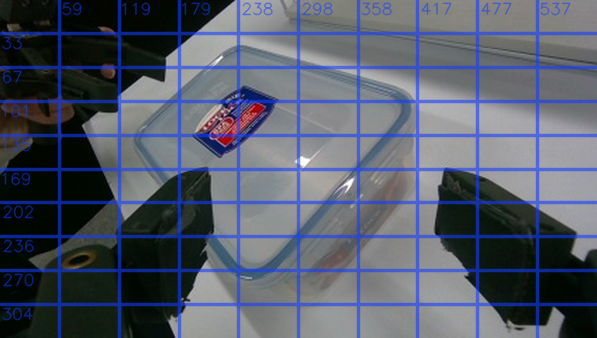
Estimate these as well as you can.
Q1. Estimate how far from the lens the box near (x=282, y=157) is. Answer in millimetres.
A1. 158 mm

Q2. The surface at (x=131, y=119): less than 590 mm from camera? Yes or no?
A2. Yes

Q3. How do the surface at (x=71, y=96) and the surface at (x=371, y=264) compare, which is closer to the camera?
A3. The surface at (x=371, y=264)

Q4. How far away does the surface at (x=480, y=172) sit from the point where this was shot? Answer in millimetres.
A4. 190 mm

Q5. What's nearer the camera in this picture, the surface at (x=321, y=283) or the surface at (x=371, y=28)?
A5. The surface at (x=321, y=283)

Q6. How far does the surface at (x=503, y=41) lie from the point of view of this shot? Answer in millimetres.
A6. 227 mm

